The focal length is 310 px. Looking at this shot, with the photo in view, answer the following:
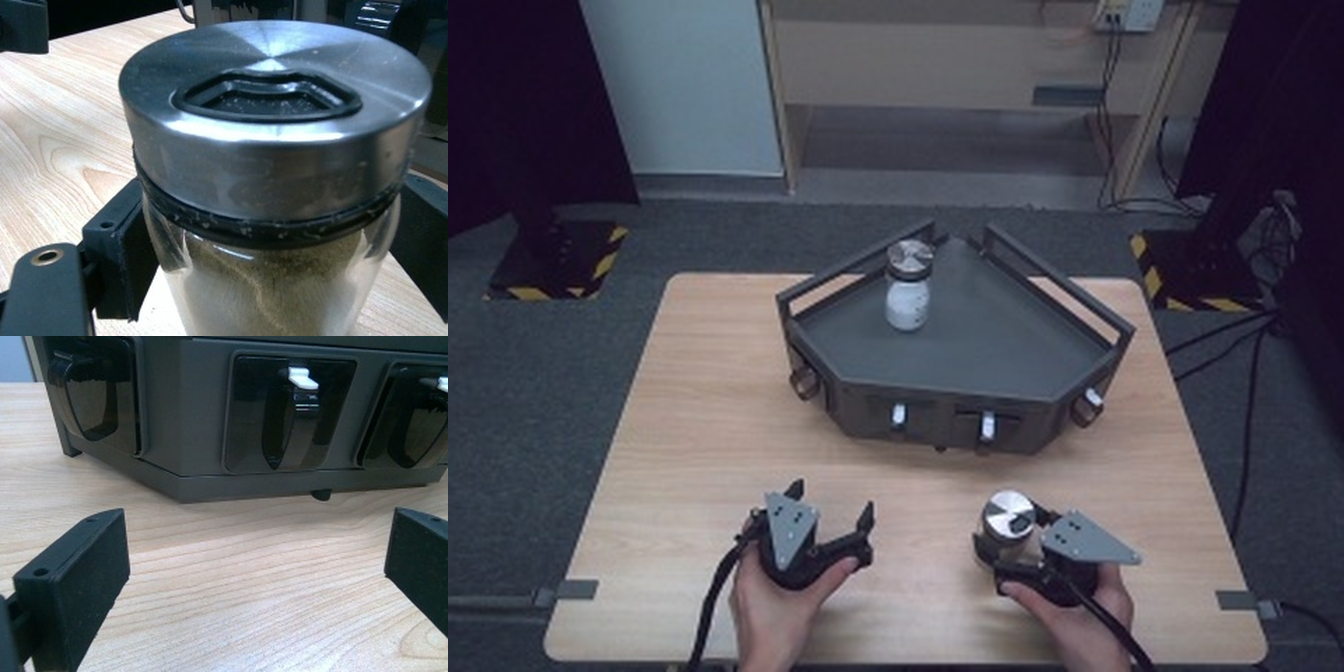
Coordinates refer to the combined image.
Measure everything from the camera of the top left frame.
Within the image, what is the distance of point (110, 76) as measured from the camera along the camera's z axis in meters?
0.350

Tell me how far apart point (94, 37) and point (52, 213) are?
0.392 m

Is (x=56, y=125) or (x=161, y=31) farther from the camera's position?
(x=161, y=31)

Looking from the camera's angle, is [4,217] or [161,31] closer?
[4,217]

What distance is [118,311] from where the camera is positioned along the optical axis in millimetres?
72

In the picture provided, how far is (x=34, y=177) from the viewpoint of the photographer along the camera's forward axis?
0.214 m

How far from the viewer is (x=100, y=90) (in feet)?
1.052

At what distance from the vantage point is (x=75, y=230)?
6.82 inches

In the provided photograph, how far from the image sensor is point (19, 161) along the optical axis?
0.229 m

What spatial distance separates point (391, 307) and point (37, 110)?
0.318 m

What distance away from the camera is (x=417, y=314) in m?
0.117

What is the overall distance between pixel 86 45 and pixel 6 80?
12.7 centimetres

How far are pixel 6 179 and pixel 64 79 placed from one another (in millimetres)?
176

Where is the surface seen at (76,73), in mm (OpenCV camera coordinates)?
(-169, -109, 363)

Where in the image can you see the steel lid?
[270, 105]

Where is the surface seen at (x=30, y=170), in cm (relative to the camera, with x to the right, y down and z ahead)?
(-13.3, 0.2, 22.0)

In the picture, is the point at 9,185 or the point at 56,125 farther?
the point at 56,125

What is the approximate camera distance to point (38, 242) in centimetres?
16.9
